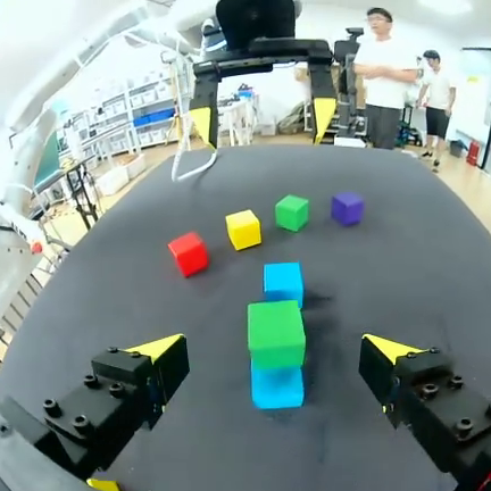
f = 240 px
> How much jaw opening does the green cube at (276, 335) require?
Roughly 30 millimeters.
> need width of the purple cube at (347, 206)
I'd estimate 40 millimeters.
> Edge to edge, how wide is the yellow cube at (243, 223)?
It's about 35 millimeters across.
